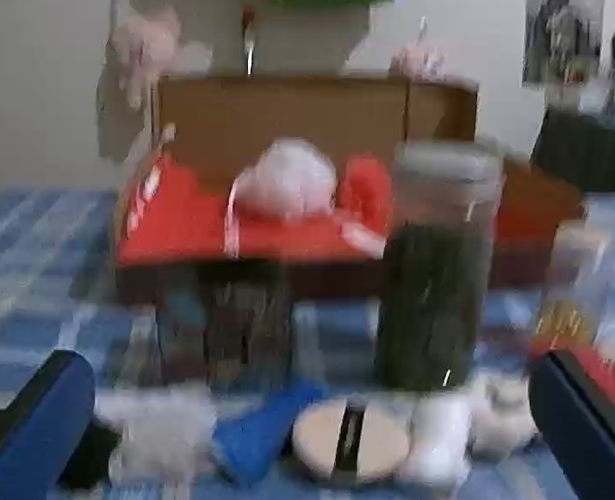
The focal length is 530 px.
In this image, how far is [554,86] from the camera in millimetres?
1441

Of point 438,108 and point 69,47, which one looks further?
point 69,47

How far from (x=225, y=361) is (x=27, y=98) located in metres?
1.391

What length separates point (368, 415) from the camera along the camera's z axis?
9.62 inches

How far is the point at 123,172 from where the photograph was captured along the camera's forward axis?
56.45 inches

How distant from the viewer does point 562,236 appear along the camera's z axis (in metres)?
0.291

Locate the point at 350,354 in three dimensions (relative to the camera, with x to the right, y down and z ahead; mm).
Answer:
(26, 63, 314)

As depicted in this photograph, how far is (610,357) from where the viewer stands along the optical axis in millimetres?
268

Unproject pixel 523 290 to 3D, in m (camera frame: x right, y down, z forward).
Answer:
(0.167, 0.034, 0.386)

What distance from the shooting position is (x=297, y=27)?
1325 millimetres

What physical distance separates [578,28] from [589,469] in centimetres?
167.8

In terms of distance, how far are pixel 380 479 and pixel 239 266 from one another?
0.126m

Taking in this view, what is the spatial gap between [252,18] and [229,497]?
1302 millimetres

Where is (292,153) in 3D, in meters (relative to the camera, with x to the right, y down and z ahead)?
(-0.014, -0.092, 0.501)

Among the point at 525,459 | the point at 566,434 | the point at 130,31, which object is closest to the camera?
the point at 566,434

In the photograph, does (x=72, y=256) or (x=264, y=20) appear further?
(x=264, y=20)

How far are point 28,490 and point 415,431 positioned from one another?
18.5 centimetres

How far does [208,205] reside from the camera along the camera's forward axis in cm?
55.3

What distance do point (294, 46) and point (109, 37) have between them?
511mm

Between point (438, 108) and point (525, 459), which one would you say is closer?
point (525, 459)

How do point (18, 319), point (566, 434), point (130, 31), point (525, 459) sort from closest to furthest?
point (566, 434) → point (525, 459) → point (18, 319) → point (130, 31)

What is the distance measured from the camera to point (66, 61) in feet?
4.254

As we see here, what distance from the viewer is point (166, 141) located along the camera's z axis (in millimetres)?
559
